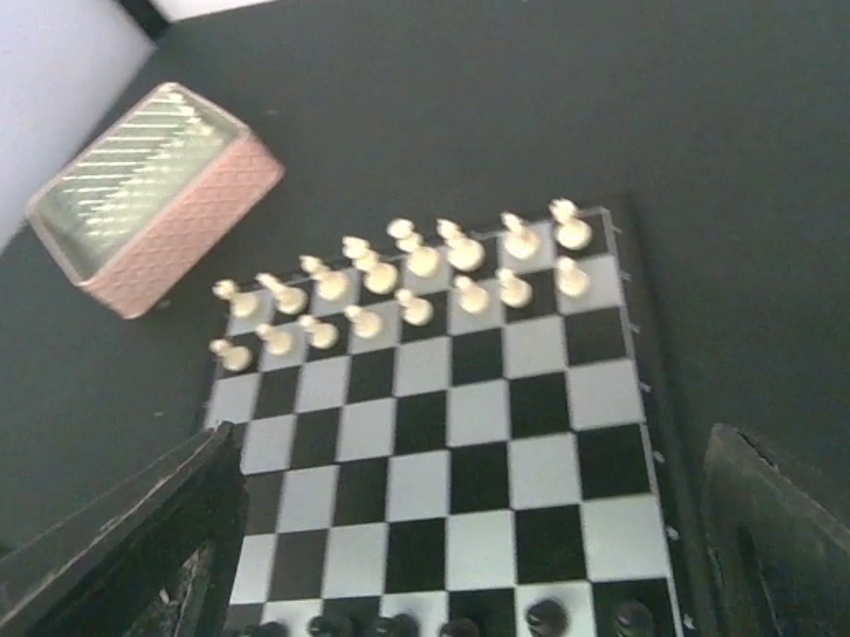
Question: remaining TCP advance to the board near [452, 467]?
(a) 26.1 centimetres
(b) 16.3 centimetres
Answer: (b) 16.3 centimetres

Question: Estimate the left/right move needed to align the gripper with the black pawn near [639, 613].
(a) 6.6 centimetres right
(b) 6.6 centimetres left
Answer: (a) 6.6 centimetres right

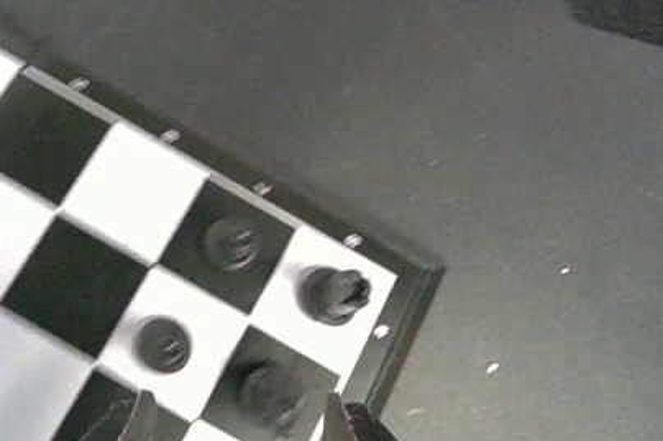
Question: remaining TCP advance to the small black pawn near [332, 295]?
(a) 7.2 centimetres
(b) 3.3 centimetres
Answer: (a) 7.2 centimetres

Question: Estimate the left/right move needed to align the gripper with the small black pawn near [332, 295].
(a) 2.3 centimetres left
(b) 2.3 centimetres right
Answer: (b) 2.3 centimetres right

